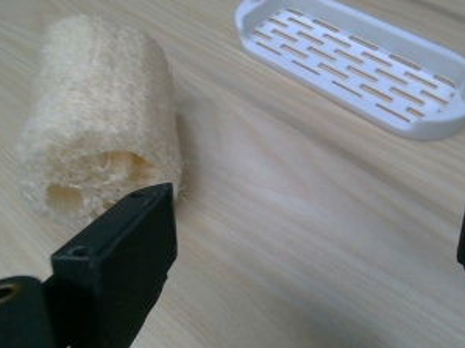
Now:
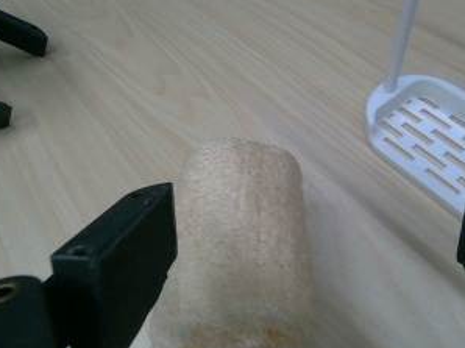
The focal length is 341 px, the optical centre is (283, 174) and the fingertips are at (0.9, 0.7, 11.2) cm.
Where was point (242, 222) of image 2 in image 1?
[95, 73]
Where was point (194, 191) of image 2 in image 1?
[51, 60]
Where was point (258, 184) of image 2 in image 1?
[112, 50]
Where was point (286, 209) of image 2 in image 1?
[141, 70]
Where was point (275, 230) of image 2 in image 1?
[128, 80]
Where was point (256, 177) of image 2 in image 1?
[110, 44]
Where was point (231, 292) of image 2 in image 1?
[83, 118]
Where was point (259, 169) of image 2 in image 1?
[114, 39]
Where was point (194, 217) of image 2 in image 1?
[51, 80]
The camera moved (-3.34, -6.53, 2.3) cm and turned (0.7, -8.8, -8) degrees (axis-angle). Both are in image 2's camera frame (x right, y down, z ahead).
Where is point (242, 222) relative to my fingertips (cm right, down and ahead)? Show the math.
Match in image 1: (95, 73)
Lens distortion: small
With the camera's turn undone = (95, 73) rotated by (-0.7, 8.8, 8) degrees = (173, 64)
Parallax in y = 64 - 222 = -158 px
Pixels from centre = 64 - 174 = -110 px
Depth = (focal length * move down - pixels from centre * move ahead) / parallax = (341 * (-6.53) - (-110) * 2.3) / (-158) = (-2226.73 - (-253)) / (-158) = -1973.73 / (-158) = 12.5 cm
Right of the camera = (x - centre x) * depth / focal length = (242 - 283) * 12.5 / 341 = -1.5 cm
Down from the camera = (y - centre y) * depth / focal length = (222 - 174) * 12.5 / 341 = 1.8 cm
Offset = (right, down, depth) - fingertips = (-1.5, 1.8, 12.5) - (0.9, 0.7, 11.2) = (-2.4, 1.1, 1.3) cm
Between the fingers? maybe
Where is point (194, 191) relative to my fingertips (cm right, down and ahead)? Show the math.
Match in image 1: (51, 60)
Lens distortion: small
With the camera's turn undone = (51, 60) rotated by (-0.7, 8.8, 8) degrees = (137, 49)
Parallax in y = 49 - 191 = -142 px
Pixels from centre = 49 - 174 = -125 px
Depth = (focal length * move down - pixels from centre * move ahead) / parallax = (341 * (-6.53) - (-125) * 2.3) / (-142) = (-2226.73 - (-287.5)) / (-142) = -1939.23 / (-142) = 13.7 cm
Right of the camera = (x - centre x) * depth / focal length = (194 - 283) * 13.7 / 341 = -3.6 cm
Down from the camera = (y - centre y) * depth / focal length = (191 - 174) * 13.7 / 341 = 0.7 cm
Offset = (right, down, depth) - fingertips = (-3.6, 0.7, 13.7) - (0.9, 0.7, 11.2) = (-4.5, 0.0, 2.5) cm
Between the fingers? no
